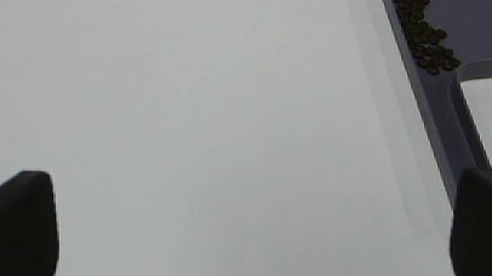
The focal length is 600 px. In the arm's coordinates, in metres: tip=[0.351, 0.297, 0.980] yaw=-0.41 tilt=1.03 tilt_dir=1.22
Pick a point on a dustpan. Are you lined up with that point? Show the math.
Dustpan: pixel (462, 15)
Going straight down, the gripper lands: below the picture
Error right in the picture ≈ 0.158 m
Error up in the picture ≈ 0.293 m
Picture right, in the arm's axes = (cos(yaw), sin(yaw)) = (cos(-0.41), sin(-0.41)) = (0.917, -0.399)
Picture up, in the arm's axes = (-sin(yaw), cos(yaw)) = (0.399, 0.917)
Move = error right × picture right + error up × picture up = 0.158 × (0.917, -0.399) + 0.293 × (0.399, 0.917) = (0.262, 0.206) m
Goal = tip + move = (0.351, 0.297) + (0.262, 0.206) = (0.613, 0.503) m
Distance to move = √(0.262² + 0.206²) = 0.333 m
Lined up (within 0.02 m)? 0.333 ≥ 0.02, so no
